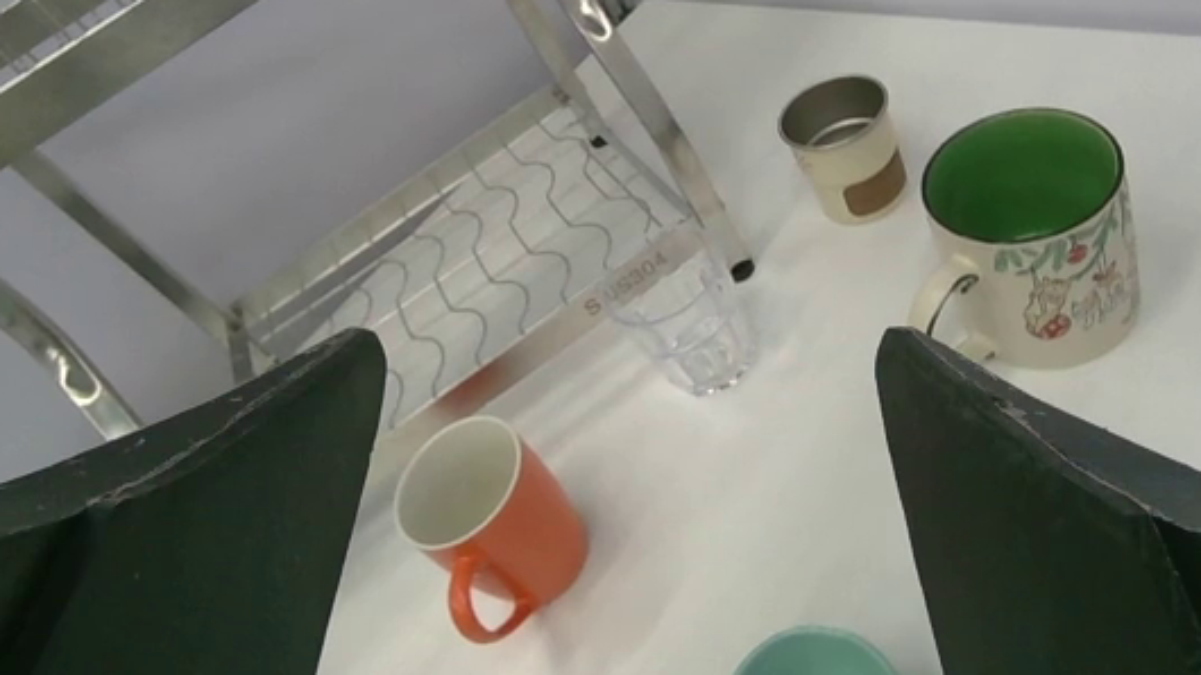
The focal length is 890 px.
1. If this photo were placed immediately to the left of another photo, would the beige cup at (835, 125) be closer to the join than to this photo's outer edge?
yes
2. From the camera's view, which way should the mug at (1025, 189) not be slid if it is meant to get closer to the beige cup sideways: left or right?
right
